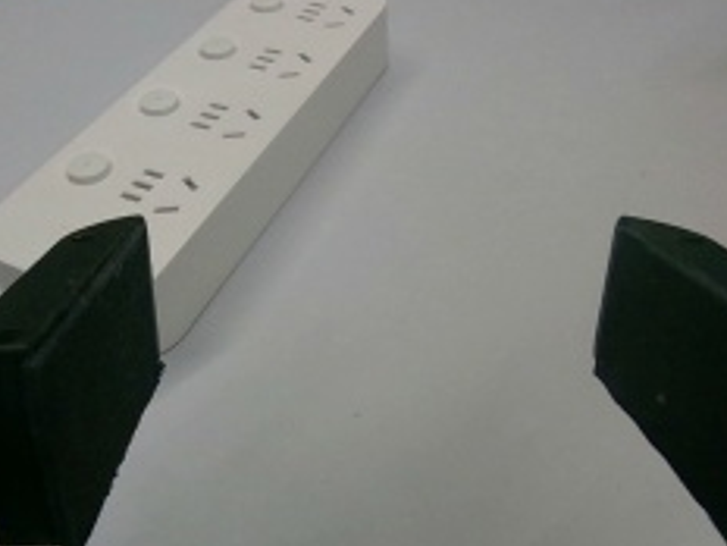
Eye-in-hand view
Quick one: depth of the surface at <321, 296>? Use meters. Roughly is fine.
0.23m.

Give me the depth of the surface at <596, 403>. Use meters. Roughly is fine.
0.20m.

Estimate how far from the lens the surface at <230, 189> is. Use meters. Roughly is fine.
0.22m.

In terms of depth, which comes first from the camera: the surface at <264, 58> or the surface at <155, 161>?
The surface at <155, 161>.

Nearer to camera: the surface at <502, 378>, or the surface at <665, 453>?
The surface at <665, 453>.

